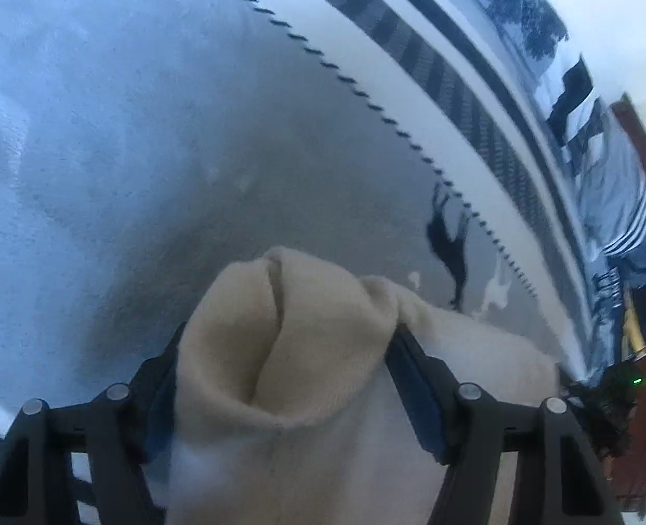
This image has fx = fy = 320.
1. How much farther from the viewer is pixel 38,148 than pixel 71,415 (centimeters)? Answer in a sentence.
With pixel 71,415 set to zero depth, pixel 38,148 sits at 2.2 cm.
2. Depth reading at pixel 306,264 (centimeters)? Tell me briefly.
The scene depth at pixel 306,264 is 11.4 cm.
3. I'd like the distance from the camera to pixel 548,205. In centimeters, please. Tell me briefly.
Pixel 548,205 has a depth from the camera of 43.8 cm.
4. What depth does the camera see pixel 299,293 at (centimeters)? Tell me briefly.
The z-distance from the camera to pixel 299,293 is 10.5 cm.
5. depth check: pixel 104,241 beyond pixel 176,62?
no
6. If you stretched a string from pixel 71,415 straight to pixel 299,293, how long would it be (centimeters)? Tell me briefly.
As the crow flies, pixel 71,415 to pixel 299,293 is 8.0 cm.
